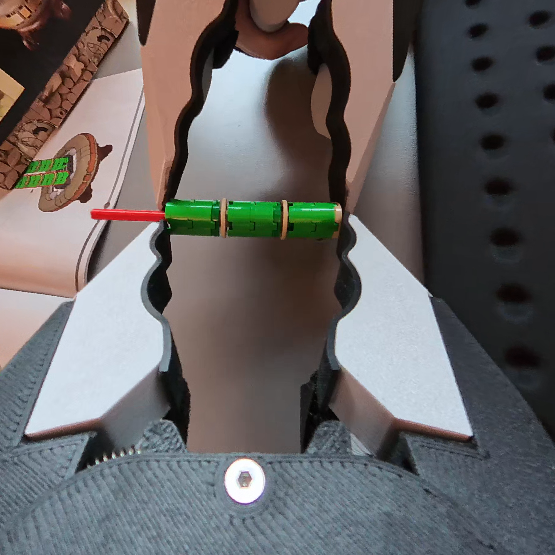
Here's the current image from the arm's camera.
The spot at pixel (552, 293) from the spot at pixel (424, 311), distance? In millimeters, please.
64
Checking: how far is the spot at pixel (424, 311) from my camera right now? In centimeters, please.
8.9
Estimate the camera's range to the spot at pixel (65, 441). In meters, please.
0.059
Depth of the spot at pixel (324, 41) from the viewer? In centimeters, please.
12.7
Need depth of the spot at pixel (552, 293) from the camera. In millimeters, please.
121
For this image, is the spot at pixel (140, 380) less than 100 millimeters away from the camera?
Yep.
